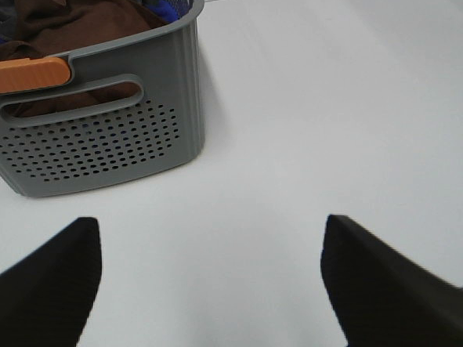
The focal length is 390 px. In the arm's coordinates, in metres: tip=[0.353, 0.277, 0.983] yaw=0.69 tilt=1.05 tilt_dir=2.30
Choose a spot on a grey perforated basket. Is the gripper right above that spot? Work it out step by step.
Grey perforated basket: at (103, 139)
Where the gripper would land: below the picture
Offset right in the picture ≈ -0.111 m
Offset up in the picture ≈ 0.188 m
Picture right, in the arm's axes = (cos(yaw), sin(yaw)) = (cos(0.69), sin(0.69)) = (0.771, 0.637)
Picture up, in the arm's axes = (-sin(yaw), cos(yaw)) = (-0.637, 0.771)
Move = offset right × picture right + offset up × picture up = -0.111 × (0.771, 0.637) + 0.188 × (-0.637, 0.771) = (-0.205, 0.074) m
New position = tip + move = (0.353, 0.277) + (-0.205, 0.074) = (0.148, 0.351) m
Distance to move = √((-0.205)² + 0.074²) = 0.218 m
Lined up (within 0.02 m)? 0.218 ≥ 0.02, so no
